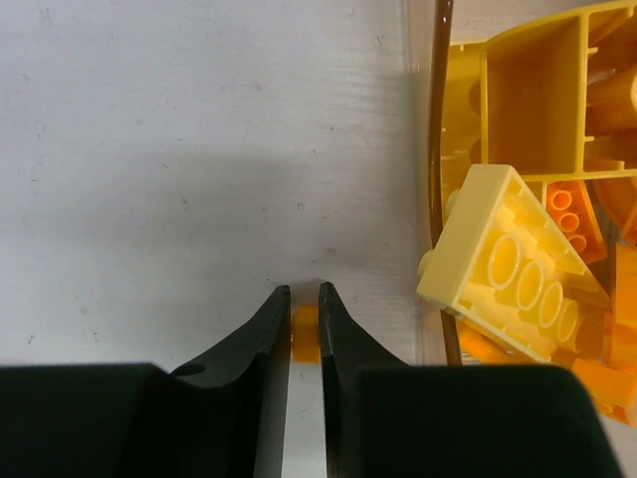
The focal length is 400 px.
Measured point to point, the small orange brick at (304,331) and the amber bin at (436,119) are 8.1 centimeters apart.
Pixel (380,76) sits 13.1 centimeters from the camera.
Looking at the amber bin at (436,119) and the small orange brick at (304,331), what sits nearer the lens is the amber bin.
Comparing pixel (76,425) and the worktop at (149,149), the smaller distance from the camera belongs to pixel (76,425).
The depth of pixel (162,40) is 13.3 centimeters.
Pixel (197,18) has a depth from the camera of 13.1 centimeters.
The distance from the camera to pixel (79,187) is 14.7 centimeters.
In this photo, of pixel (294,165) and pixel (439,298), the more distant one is pixel (294,165).
